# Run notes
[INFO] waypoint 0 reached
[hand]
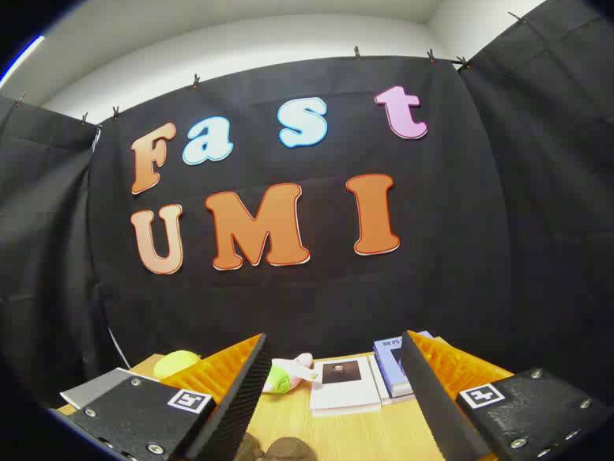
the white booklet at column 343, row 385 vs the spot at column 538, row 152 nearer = The white booklet at column 343, row 385
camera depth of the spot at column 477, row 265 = 0.774 m
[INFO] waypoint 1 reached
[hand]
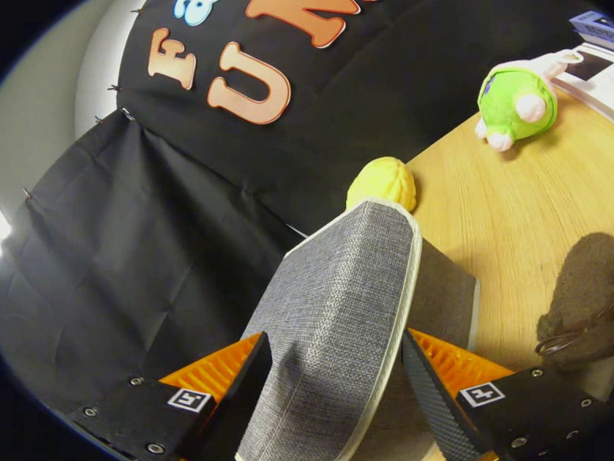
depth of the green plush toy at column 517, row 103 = 0.195 m
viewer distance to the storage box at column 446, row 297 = 0.194 m
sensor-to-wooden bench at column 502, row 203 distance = 0.270 m
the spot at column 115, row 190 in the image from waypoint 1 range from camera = 0.875 m
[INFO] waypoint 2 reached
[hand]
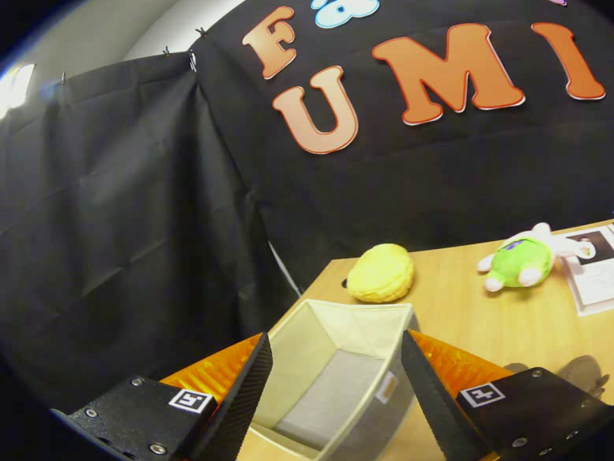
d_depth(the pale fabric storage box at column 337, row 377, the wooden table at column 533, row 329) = 0.139 m
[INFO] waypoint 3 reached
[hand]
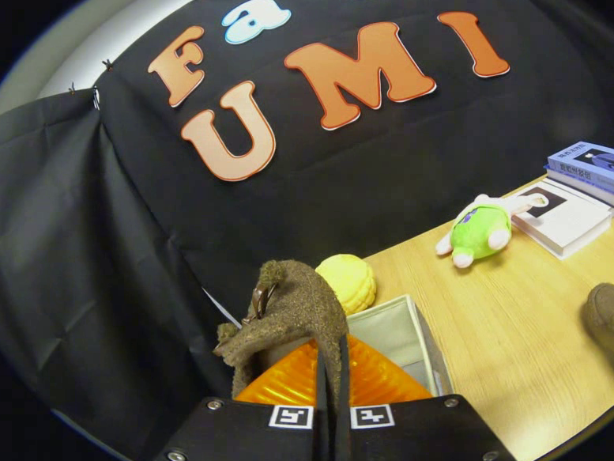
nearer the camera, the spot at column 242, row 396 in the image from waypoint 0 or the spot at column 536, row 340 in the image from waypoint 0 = The spot at column 242, row 396 in the image from waypoint 0
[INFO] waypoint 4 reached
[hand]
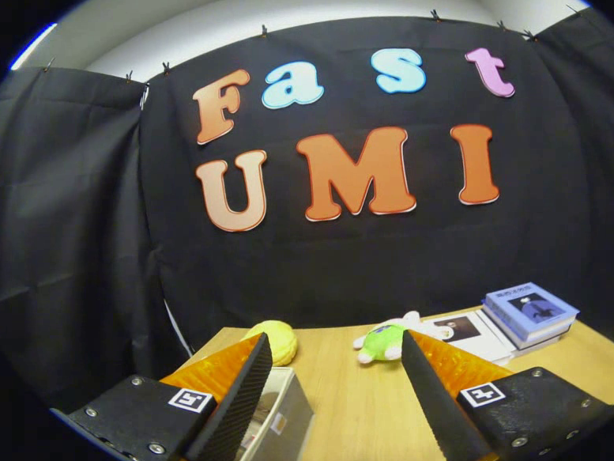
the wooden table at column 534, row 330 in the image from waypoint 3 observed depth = 0.231 m
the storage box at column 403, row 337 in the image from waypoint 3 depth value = 0.286 m
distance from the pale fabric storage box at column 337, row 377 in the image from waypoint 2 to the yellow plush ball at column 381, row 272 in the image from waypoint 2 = 0.267 m
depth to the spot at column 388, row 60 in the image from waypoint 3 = 0.538 m
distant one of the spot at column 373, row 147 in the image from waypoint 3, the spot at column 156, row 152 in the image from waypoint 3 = The spot at column 156, row 152 in the image from waypoint 3
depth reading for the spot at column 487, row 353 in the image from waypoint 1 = 0.172 m
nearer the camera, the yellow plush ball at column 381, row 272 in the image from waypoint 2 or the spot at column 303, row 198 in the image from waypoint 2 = The yellow plush ball at column 381, row 272 in the image from waypoint 2
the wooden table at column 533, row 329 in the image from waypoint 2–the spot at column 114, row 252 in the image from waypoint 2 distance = 1.143 m
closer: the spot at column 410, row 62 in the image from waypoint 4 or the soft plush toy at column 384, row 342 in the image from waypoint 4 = The soft plush toy at column 384, row 342 in the image from waypoint 4
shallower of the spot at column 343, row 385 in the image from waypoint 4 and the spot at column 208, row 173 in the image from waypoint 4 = The spot at column 343, row 385 in the image from waypoint 4
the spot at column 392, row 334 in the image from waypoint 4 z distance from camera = 0.488 m
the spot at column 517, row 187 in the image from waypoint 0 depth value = 0.712 m
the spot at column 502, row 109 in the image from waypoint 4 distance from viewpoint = 0.624 m
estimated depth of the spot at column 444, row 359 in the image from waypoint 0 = 0.095 m
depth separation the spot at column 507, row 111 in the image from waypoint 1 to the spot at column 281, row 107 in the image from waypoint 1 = 0.490 m
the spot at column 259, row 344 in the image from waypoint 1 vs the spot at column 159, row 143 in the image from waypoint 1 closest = The spot at column 259, row 344 in the image from waypoint 1
